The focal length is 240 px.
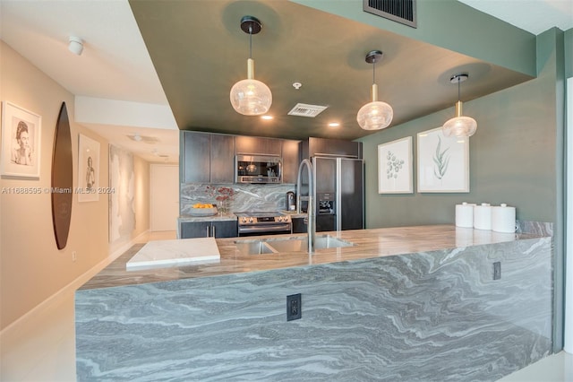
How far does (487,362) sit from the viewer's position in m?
1.63

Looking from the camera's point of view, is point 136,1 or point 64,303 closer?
point 136,1

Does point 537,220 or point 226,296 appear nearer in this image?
point 226,296

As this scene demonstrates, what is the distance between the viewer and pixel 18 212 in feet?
7.35

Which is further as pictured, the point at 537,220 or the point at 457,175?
the point at 457,175

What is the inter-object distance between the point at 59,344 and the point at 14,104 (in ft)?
7.21

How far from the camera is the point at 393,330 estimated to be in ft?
4.42

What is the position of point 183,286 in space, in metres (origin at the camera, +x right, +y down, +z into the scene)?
(-0.42, 0.39, 0.97)

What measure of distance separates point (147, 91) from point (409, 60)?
302 cm

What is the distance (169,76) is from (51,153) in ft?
6.56

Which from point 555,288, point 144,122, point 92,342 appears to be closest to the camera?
point 92,342

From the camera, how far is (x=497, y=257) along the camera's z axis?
1.63m

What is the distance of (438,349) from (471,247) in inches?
26.4

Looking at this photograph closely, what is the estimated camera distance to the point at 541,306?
5.90 ft

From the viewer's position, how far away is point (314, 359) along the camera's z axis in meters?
1.18

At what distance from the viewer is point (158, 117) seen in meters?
3.52

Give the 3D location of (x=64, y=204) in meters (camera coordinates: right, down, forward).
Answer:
(-2.76, 0.16, 2.97)

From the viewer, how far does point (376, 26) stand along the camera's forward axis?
4.38 ft

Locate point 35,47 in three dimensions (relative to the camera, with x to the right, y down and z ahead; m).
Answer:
(-2.25, -1.29, 2.13)

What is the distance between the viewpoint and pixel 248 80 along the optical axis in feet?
4.33

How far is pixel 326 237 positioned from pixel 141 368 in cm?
138

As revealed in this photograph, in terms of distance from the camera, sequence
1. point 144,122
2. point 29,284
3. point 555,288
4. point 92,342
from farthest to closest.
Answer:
point 144,122
point 29,284
point 555,288
point 92,342

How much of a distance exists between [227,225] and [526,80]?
3.45m
